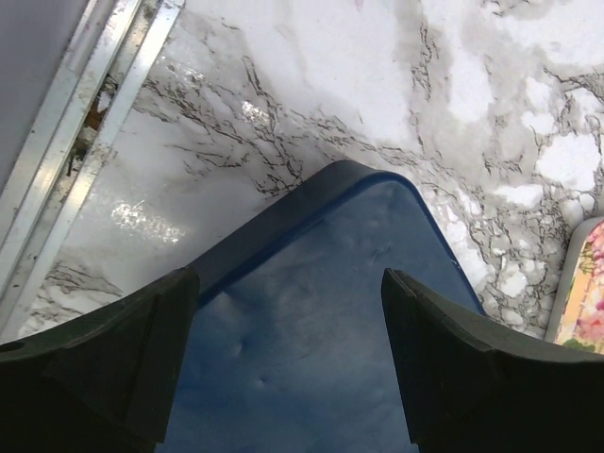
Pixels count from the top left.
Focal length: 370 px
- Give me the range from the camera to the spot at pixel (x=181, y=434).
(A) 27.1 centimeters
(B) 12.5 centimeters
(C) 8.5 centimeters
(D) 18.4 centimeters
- (D)
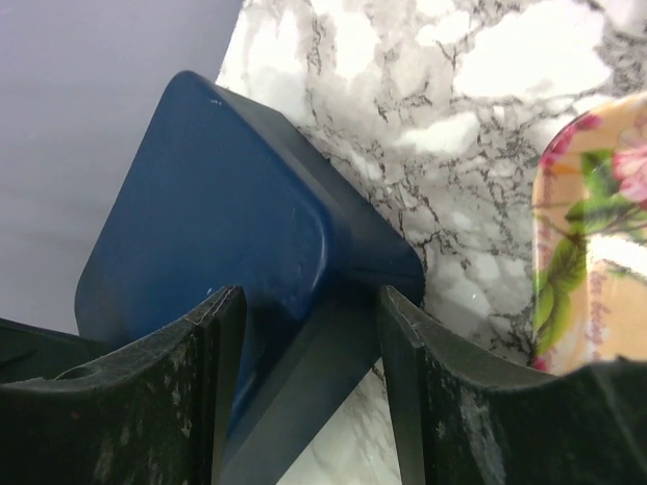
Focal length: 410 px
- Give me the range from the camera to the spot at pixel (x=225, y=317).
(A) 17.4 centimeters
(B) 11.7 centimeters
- (B)
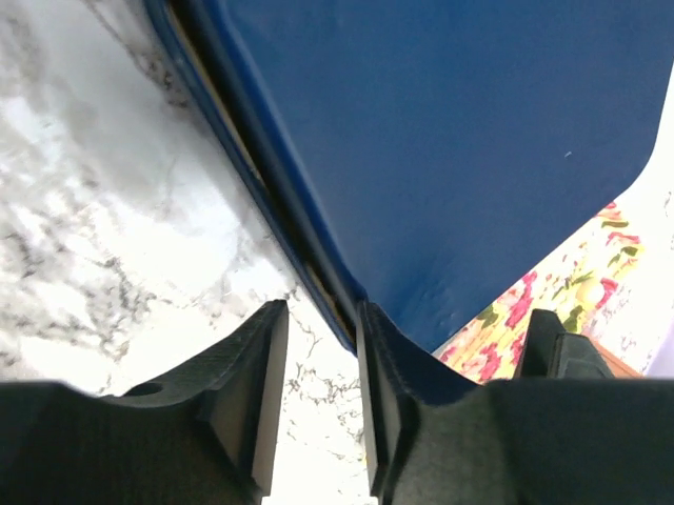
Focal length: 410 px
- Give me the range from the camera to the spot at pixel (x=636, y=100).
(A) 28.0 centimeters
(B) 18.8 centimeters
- (B)
